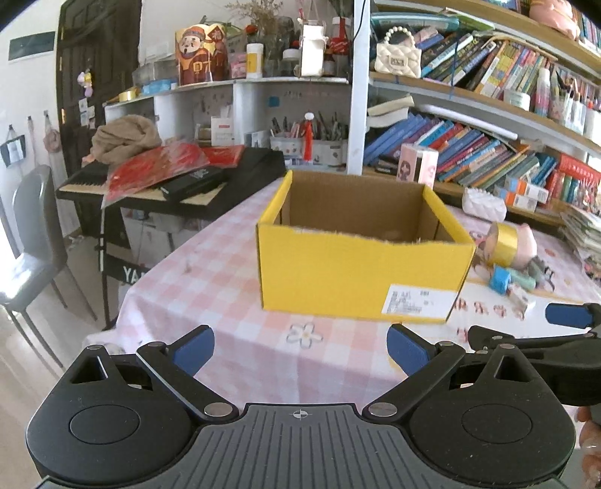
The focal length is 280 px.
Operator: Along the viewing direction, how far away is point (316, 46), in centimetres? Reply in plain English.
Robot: Maybe 55.7 cm.
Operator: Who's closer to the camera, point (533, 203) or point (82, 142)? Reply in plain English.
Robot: Point (533, 203) sits closer.
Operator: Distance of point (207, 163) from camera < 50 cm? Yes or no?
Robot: no
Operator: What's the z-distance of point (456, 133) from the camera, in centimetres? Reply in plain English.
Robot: Point (456, 133) sits about 66.6 cm away.
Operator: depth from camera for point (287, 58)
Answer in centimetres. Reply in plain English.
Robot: Close to 72.8 cm.
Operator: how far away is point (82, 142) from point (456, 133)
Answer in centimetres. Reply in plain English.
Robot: It's about 227.4 cm.
